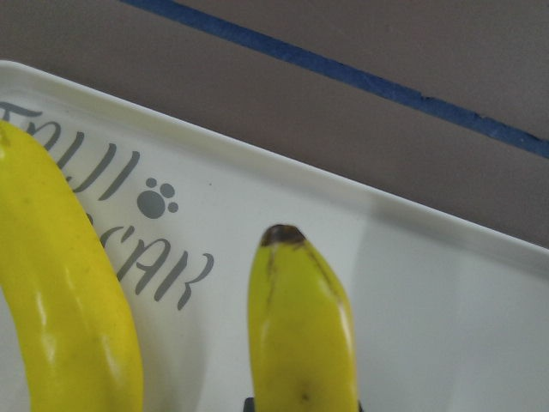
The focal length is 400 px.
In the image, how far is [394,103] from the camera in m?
0.21

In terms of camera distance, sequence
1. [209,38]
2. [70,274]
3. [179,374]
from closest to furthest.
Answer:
[70,274]
[179,374]
[209,38]

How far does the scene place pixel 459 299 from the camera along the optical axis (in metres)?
0.20

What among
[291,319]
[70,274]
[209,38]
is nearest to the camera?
[291,319]

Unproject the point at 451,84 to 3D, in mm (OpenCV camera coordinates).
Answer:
(94, -66, 211)

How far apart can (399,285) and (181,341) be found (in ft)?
0.35

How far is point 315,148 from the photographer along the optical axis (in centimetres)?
20.3

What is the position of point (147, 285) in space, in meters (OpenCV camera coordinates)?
(-0.060, 0.037, 0.189)

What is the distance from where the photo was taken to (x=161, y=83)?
0.662 ft

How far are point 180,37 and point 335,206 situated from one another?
0.386ft

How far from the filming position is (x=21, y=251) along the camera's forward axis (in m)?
0.16

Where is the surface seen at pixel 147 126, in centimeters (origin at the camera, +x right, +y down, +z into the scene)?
(-6.2, -4.0, 19.5)

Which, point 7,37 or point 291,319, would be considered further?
point 7,37

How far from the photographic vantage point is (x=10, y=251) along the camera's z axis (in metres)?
0.16

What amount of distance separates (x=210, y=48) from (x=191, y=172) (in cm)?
6.6

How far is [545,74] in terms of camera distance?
215mm

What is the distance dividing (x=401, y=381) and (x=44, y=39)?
0.803 ft

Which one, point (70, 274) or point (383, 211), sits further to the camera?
point (383, 211)

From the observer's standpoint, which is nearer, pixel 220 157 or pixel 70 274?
pixel 70 274

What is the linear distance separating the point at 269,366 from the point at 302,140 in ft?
0.40

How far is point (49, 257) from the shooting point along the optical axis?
15.8cm

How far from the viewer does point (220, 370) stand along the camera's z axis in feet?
0.61

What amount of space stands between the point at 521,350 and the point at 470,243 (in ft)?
0.19
